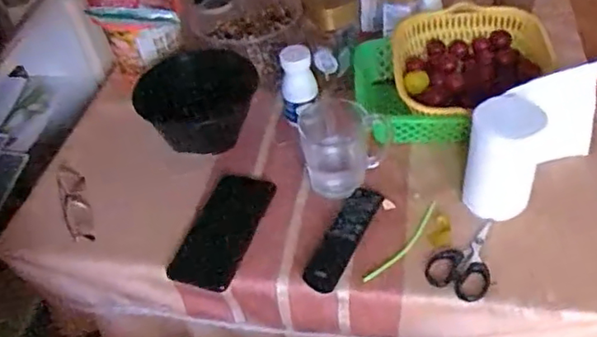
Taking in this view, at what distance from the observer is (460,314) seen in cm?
61.6

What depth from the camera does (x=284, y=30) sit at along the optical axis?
858 mm

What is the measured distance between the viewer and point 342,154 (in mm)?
711

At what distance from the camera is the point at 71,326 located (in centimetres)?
78.8

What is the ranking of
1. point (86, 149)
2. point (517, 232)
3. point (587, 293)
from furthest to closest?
1. point (86, 149)
2. point (517, 232)
3. point (587, 293)

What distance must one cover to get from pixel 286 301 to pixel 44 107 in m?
0.579

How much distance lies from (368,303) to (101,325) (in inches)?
14.28

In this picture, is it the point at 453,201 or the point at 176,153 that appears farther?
the point at 176,153

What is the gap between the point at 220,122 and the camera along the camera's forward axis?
2.564ft

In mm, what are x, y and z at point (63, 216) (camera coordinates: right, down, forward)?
(-290, 60, 721)

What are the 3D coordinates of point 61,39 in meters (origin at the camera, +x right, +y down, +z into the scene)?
(-0.408, -0.222, 1.004)

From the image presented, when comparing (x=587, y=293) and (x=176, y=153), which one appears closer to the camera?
(x=587, y=293)

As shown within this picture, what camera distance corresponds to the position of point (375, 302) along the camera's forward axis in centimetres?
62.6

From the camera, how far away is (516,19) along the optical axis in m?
0.801

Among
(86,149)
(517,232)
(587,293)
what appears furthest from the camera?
(86,149)

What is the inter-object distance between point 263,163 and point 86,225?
0.754 feet

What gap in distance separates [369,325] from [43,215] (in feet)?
1.391

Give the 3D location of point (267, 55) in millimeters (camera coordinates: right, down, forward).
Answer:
(-46, -168, 874)

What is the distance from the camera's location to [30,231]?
0.710m

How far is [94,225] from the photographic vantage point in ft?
2.310

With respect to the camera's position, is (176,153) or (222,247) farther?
(176,153)

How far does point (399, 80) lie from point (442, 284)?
0.310 meters

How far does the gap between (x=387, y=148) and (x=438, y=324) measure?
0.759 ft
